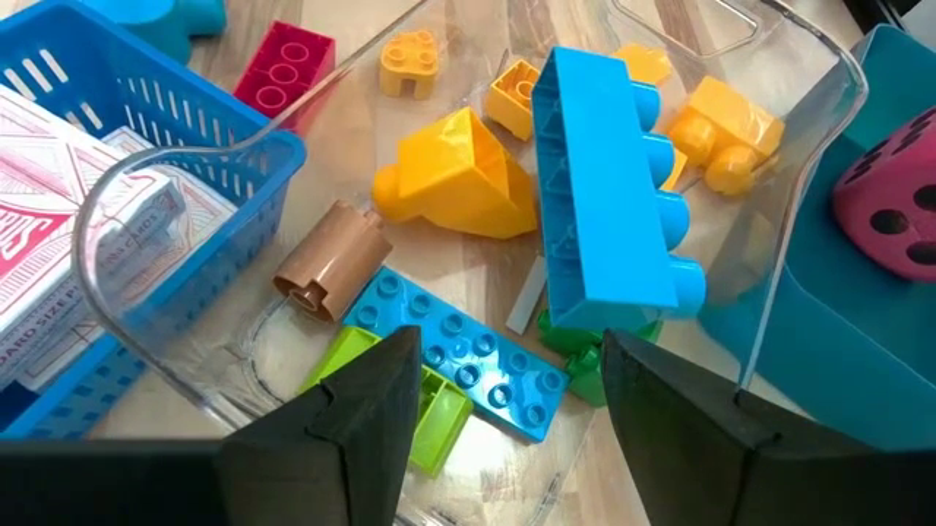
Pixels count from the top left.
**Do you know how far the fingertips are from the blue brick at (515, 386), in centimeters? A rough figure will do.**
10 centimeters

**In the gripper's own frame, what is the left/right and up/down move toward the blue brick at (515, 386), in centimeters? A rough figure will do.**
right 1 centimeter / down 6 centimeters

